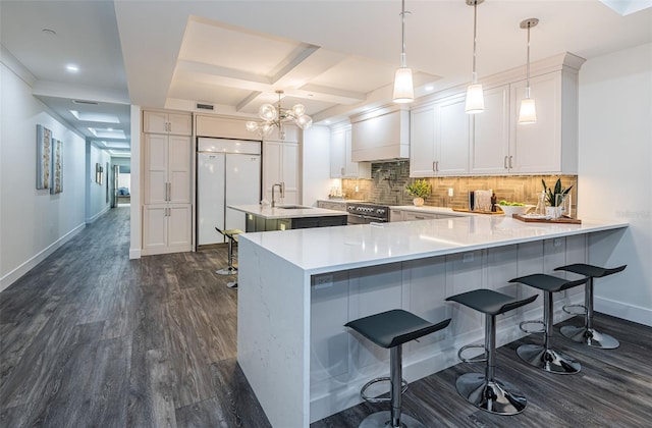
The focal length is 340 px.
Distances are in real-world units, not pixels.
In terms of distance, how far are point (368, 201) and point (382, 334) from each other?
16.8 ft

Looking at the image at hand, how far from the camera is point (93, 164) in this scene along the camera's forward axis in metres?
10.6

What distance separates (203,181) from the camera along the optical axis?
6.27m

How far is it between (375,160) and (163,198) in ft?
12.3

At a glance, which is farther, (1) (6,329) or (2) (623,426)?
(1) (6,329)

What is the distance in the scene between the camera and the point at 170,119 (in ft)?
19.6

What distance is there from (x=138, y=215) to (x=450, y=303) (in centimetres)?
527

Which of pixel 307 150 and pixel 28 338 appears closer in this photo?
pixel 28 338

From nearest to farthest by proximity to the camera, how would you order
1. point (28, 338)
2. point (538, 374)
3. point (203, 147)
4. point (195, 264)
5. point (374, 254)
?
point (374, 254) < point (538, 374) < point (28, 338) < point (195, 264) < point (203, 147)

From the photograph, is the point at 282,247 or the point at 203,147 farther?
the point at 203,147

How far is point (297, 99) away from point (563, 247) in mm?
4197

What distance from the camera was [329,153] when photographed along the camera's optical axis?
24.0ft

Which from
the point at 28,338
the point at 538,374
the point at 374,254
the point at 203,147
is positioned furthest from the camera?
the point at 203,147

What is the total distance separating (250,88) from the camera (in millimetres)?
4684

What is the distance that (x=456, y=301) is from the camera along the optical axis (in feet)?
6.62

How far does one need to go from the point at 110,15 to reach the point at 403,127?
12.4 feet

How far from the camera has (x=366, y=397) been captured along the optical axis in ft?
5.75

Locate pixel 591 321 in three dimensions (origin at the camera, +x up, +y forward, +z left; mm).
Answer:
(-862, 2760, -2129)

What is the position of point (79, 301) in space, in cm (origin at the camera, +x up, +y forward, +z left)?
(-91, 358, 256)

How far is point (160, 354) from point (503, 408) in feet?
7.42

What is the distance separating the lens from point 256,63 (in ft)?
13.5

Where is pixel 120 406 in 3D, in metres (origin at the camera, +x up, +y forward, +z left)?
(-1.07, 1.91, 1.14)

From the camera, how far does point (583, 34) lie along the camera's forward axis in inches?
112
